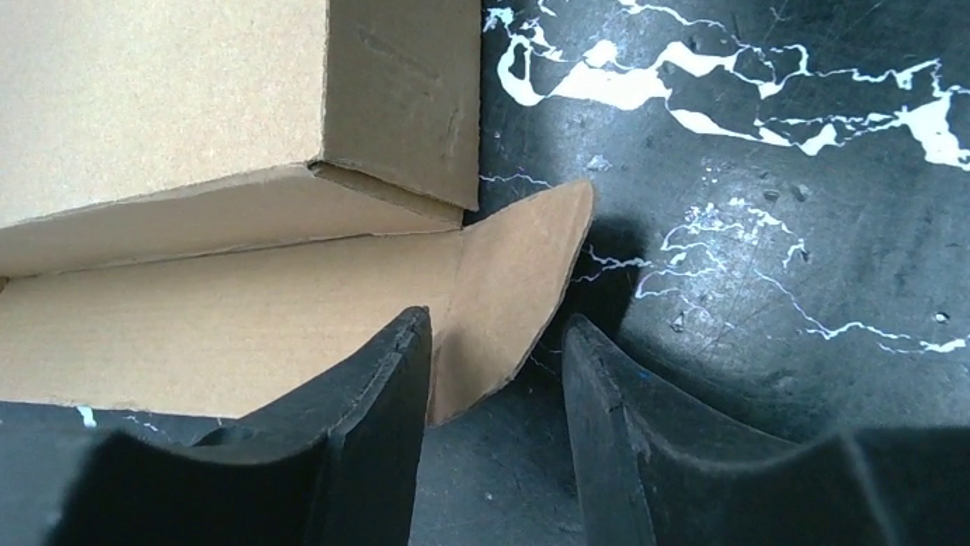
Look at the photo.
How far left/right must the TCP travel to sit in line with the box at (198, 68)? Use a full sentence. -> The side-to-side move that centers the gripper on the box at (198, 68) is 70 mm left.
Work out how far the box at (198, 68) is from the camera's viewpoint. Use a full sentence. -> In camera coordinates, the box at (198, 68) has a depth of 142 mm.
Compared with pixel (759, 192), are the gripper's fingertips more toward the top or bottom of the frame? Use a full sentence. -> The gripper's fingertips are nearer the bottom of the frame than pixel (759, 192).
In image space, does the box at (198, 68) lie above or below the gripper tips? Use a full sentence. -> The box at (198, 68) appears above the gripper tips in the camera image.
